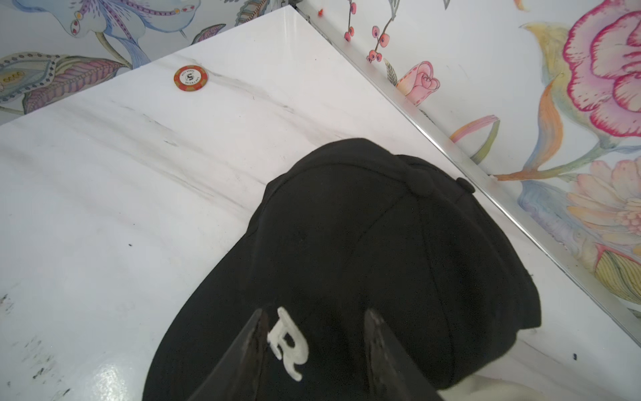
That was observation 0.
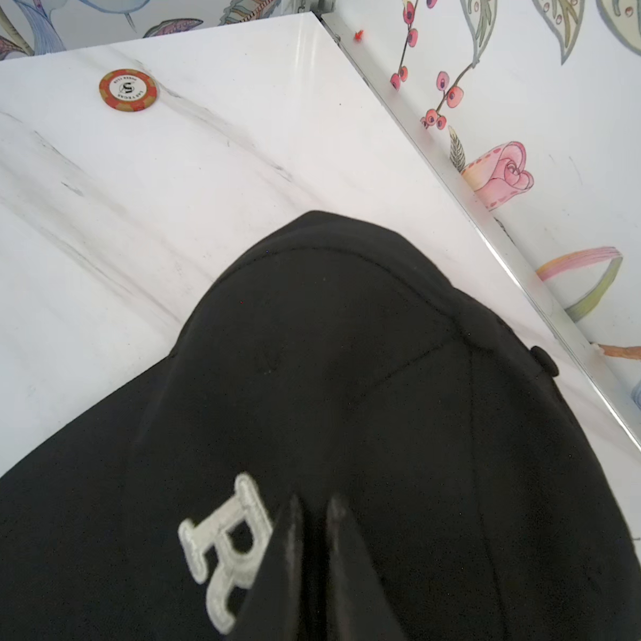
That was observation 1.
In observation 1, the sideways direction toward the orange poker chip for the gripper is left.
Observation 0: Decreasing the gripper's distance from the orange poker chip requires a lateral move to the left.
